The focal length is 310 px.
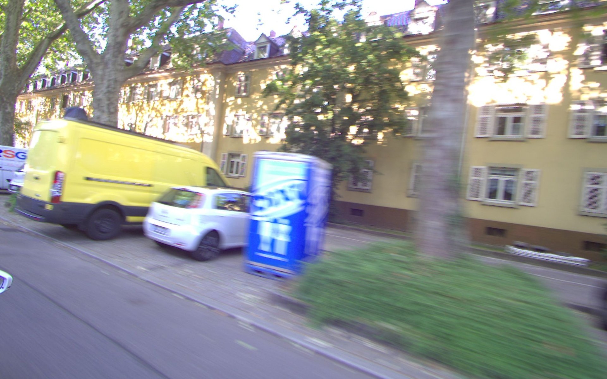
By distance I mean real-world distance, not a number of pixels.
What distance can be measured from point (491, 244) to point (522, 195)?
2479mm

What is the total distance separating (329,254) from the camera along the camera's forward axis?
332 inches

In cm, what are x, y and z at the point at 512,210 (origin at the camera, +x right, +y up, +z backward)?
(941, -55, -1416)

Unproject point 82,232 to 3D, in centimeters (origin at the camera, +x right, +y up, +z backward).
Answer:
(-540, -82, -755)

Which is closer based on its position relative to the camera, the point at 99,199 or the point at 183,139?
the point at 99,199

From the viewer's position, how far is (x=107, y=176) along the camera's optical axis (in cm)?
698

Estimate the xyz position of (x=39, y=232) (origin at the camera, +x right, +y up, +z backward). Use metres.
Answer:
(-6.07, -0.77, -7.12)

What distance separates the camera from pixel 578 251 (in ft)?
42.2

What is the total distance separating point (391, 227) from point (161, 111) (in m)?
22.2

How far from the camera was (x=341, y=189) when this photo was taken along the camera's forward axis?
61.0ft

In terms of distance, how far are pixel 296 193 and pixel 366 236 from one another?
8004 mm

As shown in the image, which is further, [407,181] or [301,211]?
[407,181]

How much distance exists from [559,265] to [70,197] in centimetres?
1384

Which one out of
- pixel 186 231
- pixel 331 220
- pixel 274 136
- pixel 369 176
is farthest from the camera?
pixel 274 136

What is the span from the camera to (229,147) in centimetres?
2366

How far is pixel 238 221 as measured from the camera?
6.98 meters

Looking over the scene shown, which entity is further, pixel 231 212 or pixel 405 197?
pixel 405 197

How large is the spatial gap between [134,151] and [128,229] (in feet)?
8.38

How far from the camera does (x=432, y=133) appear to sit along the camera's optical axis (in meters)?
4.91

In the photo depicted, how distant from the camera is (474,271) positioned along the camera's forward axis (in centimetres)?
440

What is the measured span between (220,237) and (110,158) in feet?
10.1

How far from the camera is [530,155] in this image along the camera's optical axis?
45.8 ft

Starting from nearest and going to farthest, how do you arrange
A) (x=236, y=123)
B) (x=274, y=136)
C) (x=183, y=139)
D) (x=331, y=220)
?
(x=331, y=220), (x=274, y=136), (x=236, y=123), (x=183, y=139)
